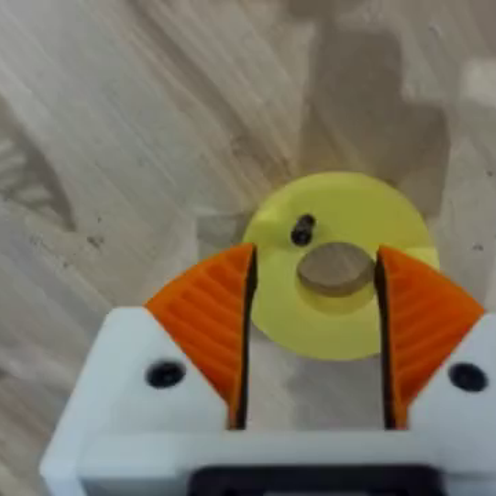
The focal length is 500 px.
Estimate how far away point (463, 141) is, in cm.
20.7
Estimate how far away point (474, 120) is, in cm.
20.3
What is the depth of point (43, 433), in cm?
29.2
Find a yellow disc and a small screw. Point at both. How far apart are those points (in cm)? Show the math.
Yellow disc: pixel (321, 325), depth ≈ 23.0 cm
Small screw: pixel (301, 234), depth ≈ 20.8 cm
Difference across the image ≈ 4.2 cm
Depth difference = 23.0 - 20.8 = 2.2 cm
Total distance = √(difference across the image² + depth difference²) = √(4.2² + 2.2²) = 4.7 cm
